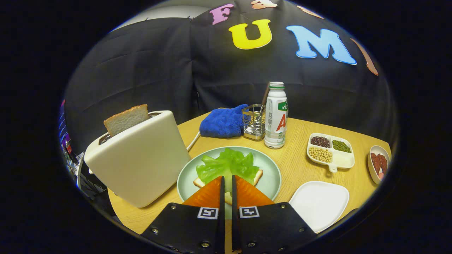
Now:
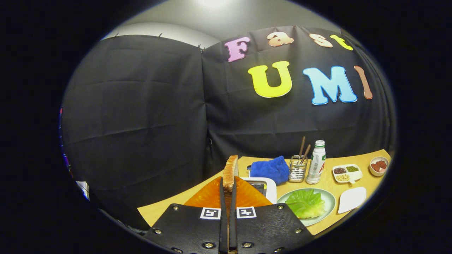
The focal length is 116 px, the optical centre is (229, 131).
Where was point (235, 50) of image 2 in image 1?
[219, 15]
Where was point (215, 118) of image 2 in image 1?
[200, 72]
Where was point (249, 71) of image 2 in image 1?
[230, 29]
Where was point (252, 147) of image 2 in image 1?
[231, 98]
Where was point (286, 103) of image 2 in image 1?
[266, 55]
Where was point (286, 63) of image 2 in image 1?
[267, 21]
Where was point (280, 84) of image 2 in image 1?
[260, 37]
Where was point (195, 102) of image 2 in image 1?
[181, 60]
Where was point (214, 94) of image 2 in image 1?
[199, 52]
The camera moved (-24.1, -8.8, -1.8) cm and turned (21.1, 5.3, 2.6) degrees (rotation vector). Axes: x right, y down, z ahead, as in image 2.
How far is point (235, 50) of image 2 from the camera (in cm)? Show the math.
In image 1: (219, 15)
Lens distortion: too large to triangulate
Depth by eye ≈ 80.8 cm
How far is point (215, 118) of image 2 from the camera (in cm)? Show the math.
In image 1: (200, 72)
Lens distortion: too large to triangulate
Depth by eye ≈ 103.2 cm
